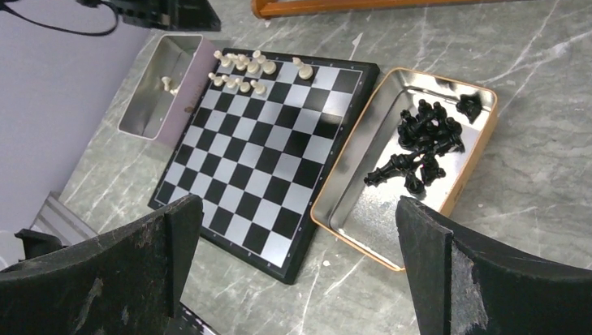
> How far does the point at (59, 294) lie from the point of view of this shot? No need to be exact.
From where the picture was taken, the point at (59, 294) is about 7cm away.
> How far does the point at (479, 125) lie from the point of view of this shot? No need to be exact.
From where the picture was taken, the point at (479, 125) is about 36cm away.
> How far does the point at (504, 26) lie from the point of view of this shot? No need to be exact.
From where the picture was taken, the point at (504, 26) is about 38cm away.
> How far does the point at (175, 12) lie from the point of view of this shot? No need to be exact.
From where the picture was taken, the point at (175, 12) is about 35cm away.
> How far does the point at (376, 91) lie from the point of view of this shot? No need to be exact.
From where the picture was taken, the point at (376, 91) is about 38cm away.
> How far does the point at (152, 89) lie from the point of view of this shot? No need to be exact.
From where the picture was taken, the point at (152, 89) is about 64cm away.
